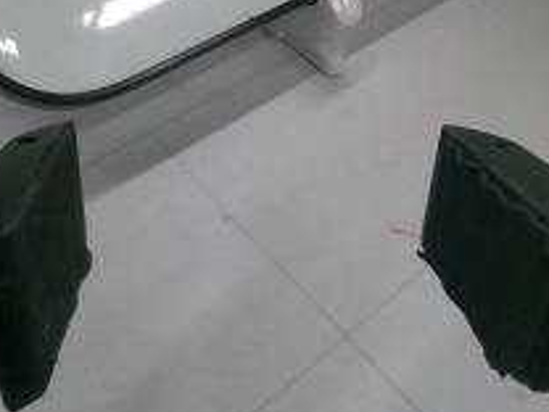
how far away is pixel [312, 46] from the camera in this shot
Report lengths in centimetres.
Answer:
I'd estimate 21.5 cm.
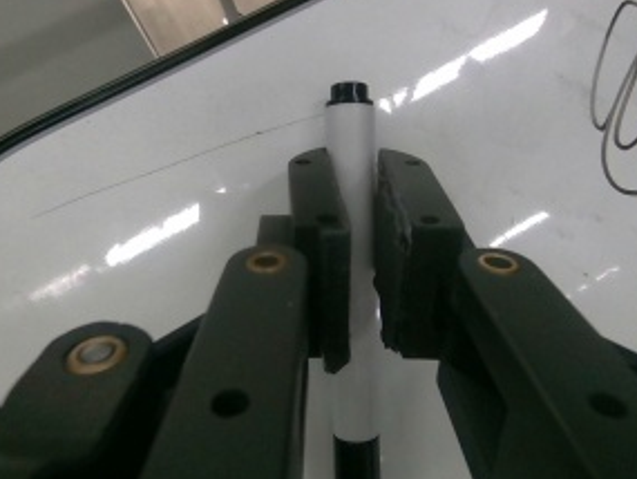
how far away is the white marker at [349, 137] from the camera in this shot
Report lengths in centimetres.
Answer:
I'd estimate 10.1 cm.
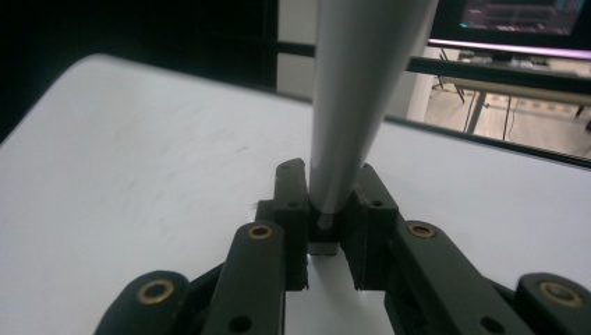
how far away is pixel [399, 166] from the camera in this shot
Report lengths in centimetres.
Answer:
I'd estimate 12.6 cm.
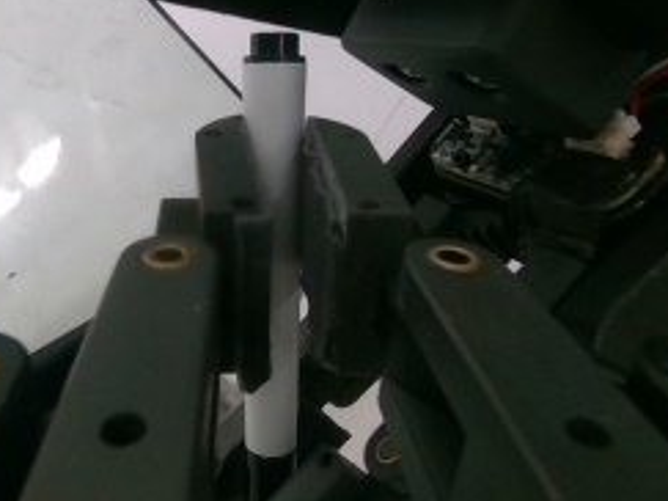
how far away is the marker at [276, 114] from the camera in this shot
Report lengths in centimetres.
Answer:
I'd estimate 10.2 cm.
